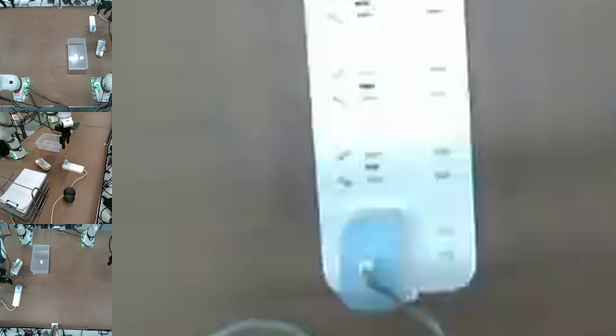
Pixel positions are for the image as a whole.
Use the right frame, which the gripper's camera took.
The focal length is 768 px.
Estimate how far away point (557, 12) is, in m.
0.40
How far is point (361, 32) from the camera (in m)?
0.38
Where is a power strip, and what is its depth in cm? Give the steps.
Location: (383, 81)
Edges: (311, 98), (468, 88)
Apparent span = √((468 - 311)² + (98 - 88)²) = 157 px
True span ≈ 7.9 cm
Distance from the camera = focal length × true span / apparent span = 768 × 7.9 / 157 = 38.6 cm
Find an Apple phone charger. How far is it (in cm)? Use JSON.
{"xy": [376, 259], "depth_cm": 37.5}
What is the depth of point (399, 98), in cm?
38.4
